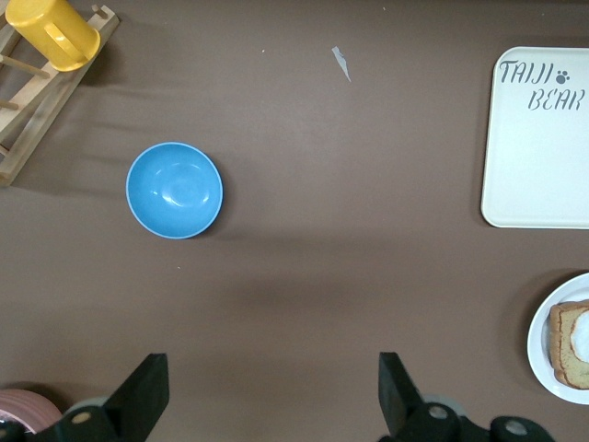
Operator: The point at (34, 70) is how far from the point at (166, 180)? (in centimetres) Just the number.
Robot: 20.7
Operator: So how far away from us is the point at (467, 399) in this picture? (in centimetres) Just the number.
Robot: 59.7
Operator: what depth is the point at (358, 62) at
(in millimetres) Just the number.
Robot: 521
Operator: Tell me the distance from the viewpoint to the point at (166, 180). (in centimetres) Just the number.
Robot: 52.8
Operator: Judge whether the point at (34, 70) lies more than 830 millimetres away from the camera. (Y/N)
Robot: N
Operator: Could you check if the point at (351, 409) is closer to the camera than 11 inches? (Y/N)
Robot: N
